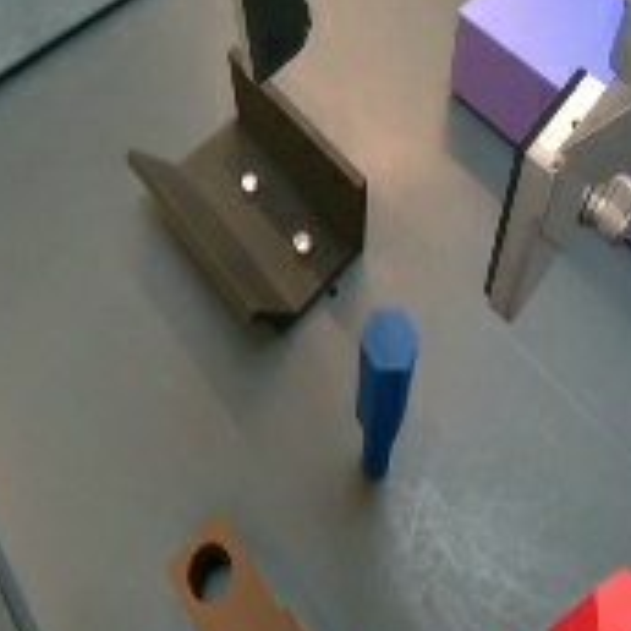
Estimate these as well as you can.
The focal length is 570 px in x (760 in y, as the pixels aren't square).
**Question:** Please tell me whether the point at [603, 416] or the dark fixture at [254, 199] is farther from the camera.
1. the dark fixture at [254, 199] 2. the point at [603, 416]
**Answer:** 1

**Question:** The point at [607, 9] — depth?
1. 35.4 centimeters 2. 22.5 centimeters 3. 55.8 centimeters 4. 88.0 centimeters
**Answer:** 1

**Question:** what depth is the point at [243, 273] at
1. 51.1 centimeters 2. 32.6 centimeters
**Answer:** 2

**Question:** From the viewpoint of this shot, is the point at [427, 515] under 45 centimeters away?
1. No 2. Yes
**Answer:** 2

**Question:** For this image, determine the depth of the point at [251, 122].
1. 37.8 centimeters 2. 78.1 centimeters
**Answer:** 1

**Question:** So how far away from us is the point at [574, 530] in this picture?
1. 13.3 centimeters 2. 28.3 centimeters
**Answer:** 2

